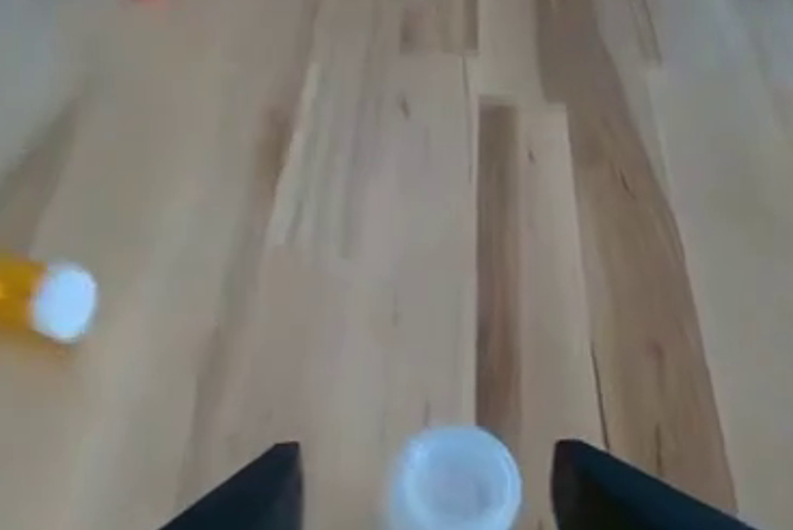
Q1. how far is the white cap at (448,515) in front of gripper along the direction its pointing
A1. 4.2 centimeters

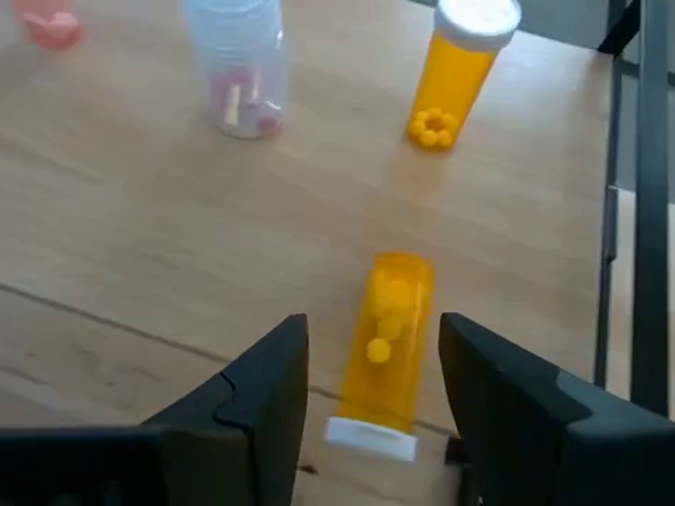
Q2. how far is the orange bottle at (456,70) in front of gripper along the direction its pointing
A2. 7.0 centimeters

